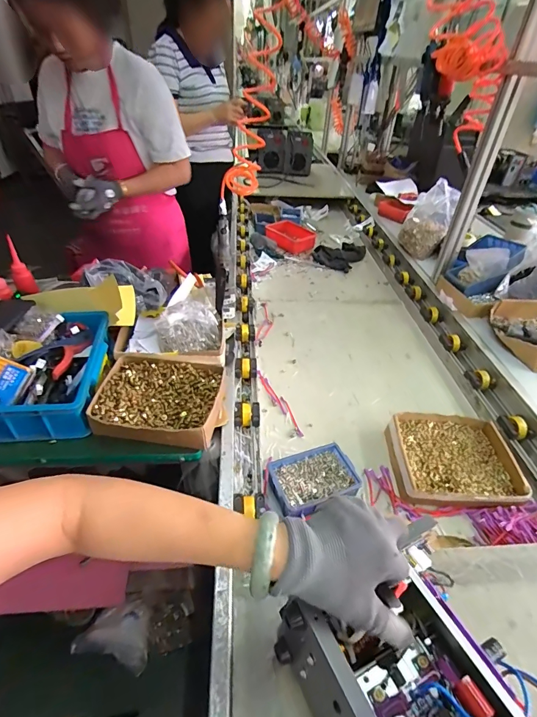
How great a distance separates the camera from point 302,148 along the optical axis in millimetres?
2041

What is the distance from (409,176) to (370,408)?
4.871 ft

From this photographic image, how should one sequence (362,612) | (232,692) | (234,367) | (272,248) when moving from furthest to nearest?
(272,248), (234,367), (232,692), (362,612)

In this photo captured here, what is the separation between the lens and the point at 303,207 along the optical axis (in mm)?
1860

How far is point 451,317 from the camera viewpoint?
3.437 feet

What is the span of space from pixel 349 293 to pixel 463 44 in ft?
2.253

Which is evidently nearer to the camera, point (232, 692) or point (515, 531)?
point (232, 692)

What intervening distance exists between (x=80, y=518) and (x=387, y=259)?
1369mm

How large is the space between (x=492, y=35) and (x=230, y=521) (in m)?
1.106

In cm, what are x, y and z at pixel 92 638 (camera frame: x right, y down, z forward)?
(-47.2, 75.1, 100.1)

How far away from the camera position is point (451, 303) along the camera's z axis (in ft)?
3.395

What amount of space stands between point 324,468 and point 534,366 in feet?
1.845

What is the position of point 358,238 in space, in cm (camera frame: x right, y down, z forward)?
(39.5, -52.6, 163.7)

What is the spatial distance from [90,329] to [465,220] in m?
1.038

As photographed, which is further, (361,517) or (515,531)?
(515,531)

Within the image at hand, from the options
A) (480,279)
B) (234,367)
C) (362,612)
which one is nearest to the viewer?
(362,612)

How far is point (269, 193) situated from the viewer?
2.000m

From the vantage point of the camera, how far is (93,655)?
981 millimetres

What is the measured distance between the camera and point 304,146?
204.1cm

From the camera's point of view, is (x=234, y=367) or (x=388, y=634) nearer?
(x=388, y=634)

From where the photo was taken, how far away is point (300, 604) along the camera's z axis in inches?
13.76

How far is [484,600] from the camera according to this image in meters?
0.488

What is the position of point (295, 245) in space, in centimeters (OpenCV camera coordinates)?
(11.2, -46.2, 153.3)
